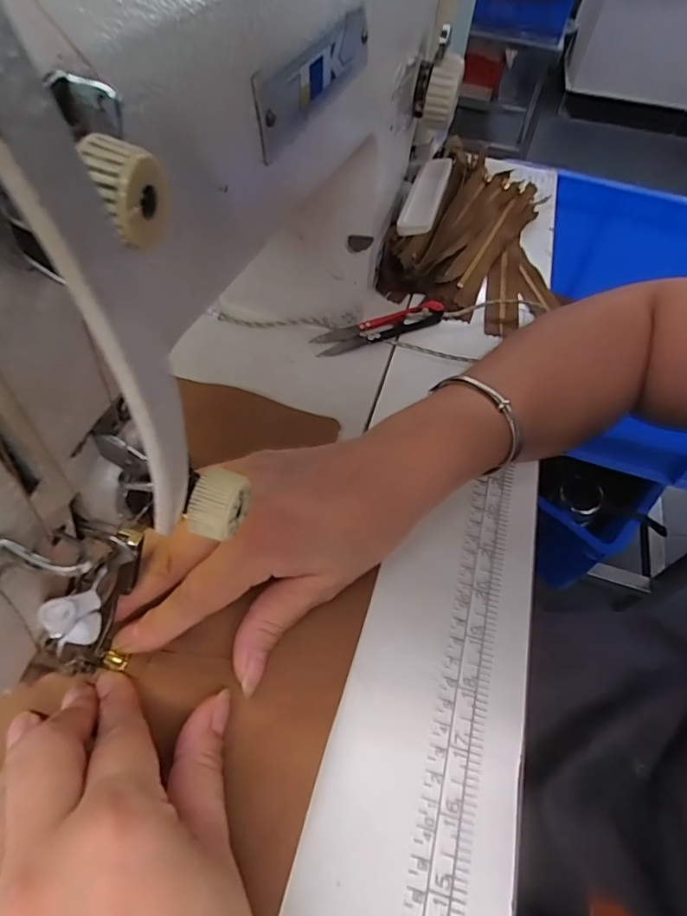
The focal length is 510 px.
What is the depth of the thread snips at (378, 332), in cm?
38.4
